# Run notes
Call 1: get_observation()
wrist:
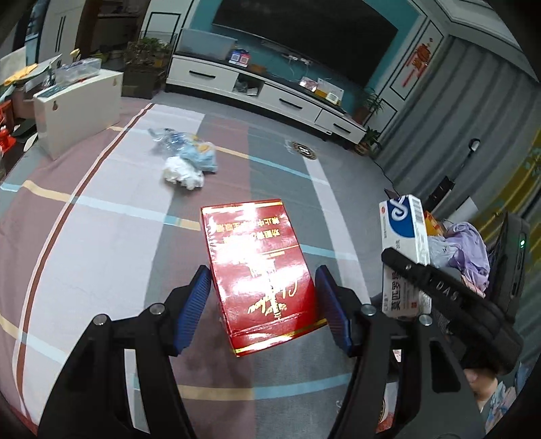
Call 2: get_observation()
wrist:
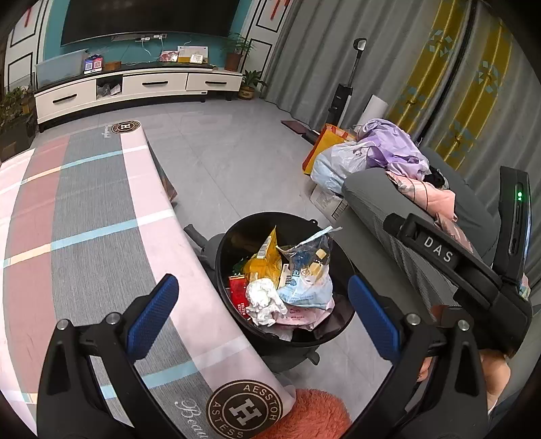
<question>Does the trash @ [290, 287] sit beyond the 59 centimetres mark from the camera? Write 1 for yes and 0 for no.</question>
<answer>0</answer>
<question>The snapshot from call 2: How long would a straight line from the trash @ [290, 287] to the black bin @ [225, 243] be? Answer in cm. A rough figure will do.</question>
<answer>11</answer>
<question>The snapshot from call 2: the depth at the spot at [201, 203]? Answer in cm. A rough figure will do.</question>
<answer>89</answer>
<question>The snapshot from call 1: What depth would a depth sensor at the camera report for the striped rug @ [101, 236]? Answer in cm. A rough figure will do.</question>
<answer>20</answer>
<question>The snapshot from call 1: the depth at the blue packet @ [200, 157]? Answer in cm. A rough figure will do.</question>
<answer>31</answer>
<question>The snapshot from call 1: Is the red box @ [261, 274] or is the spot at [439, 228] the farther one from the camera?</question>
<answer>spot at [439, 228]</answer>
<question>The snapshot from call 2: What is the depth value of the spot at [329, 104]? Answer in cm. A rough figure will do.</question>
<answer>183</answer>
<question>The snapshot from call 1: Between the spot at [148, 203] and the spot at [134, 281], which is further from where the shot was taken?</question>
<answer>spot at [148, 203]</answer>
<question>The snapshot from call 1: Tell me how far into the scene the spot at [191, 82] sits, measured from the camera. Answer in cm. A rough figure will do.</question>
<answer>144</answer>
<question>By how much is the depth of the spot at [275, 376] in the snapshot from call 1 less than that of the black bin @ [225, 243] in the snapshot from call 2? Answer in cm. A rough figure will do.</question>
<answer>10</answer>
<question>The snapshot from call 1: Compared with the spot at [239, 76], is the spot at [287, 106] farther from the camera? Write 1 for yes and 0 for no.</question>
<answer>1</answer>
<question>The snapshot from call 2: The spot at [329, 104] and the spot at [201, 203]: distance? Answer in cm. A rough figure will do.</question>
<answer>173</answer>
